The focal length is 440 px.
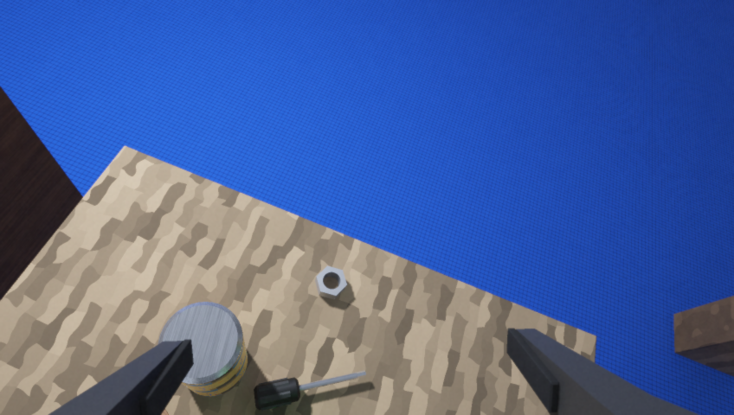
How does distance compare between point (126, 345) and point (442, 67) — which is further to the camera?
point (442, 67)

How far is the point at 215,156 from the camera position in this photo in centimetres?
135.5

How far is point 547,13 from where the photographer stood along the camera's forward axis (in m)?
2.039

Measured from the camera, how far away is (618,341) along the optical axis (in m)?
1.343

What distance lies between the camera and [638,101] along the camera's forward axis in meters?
1.880

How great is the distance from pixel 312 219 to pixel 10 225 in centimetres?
75.5

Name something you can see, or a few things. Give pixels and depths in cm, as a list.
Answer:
- screwdriver [292, 390]: 44.8 cm
- nut [335, 275]: 52.8 cm
- can [209, 347]: 36.1 cm

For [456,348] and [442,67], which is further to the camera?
[442,67]

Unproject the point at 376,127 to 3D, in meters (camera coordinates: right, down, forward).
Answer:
(0.034, -0.276, 1.533)

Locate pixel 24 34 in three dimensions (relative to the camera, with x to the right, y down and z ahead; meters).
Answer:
(-1.095, -0.555, 1.420)

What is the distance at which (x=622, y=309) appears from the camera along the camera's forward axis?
139.6cm

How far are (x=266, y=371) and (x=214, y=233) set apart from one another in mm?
172

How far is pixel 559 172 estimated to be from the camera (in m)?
1.607

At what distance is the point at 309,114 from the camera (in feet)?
4.923

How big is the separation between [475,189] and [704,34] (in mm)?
1713

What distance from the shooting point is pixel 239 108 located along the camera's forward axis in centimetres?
145.5

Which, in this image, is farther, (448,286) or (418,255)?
(418,255)

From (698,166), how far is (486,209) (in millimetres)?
986
